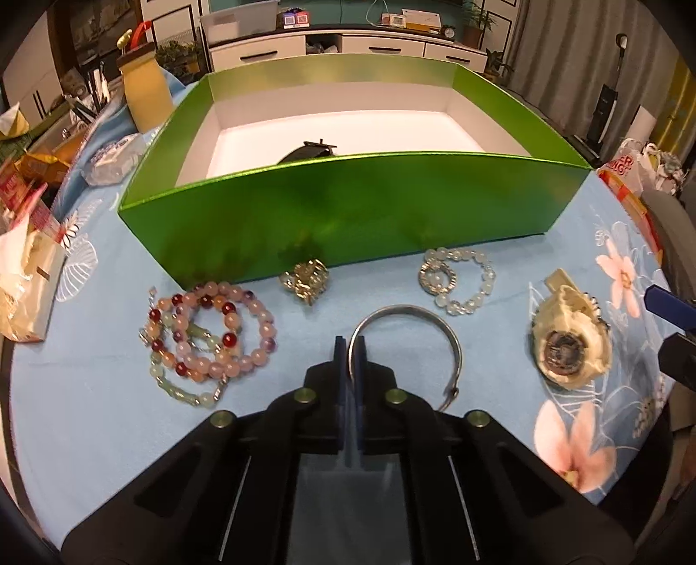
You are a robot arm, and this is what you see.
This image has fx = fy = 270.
Query: Report the depth value at the point at (349, 440). Measure in cm.
Result: 10.6 cm
Query: Along the viewing direction, how far away is the point at (279, 297) in cm?
Result: 14.3 cm
Query: Looking at this photo, what's the depth of the point at (461, 237) in cm?
Result: 15.7 cm
Query: Is the point at (469, 135) located more distant from the camera compared to the point at (275, 363)?
Result: yes
Query: Please give distance of the point at (516, 232) from the point at (461, 237). Measure in cm.
Result: 5.2 cm
Query: Report the point-to-point distance between the point at (275, 363) and the point at (349, 440). Measure in cm.
Result: 5.2 cm
